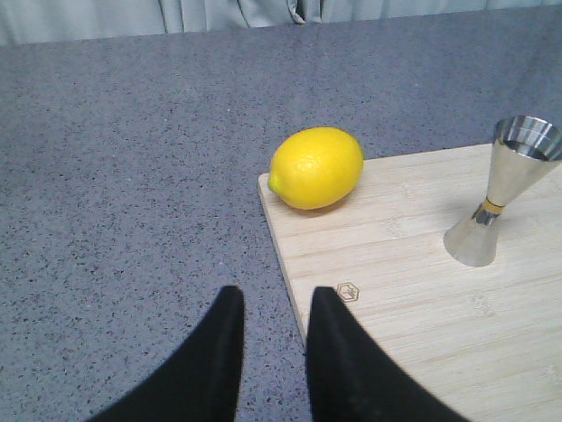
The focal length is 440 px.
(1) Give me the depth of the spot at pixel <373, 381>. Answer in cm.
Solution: Approximately 7.4 centimetres
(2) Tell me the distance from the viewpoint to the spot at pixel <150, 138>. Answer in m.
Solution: Approximately 0.473 metres
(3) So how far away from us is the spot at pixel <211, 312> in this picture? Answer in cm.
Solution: Approximately 9.8 centimetres
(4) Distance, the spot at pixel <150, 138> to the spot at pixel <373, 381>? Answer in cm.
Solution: Approximately 44.0 centimetres
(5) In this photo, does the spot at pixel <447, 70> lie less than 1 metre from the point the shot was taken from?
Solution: Yep
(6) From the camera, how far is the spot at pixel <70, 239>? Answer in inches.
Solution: Approximately 14.9 inches
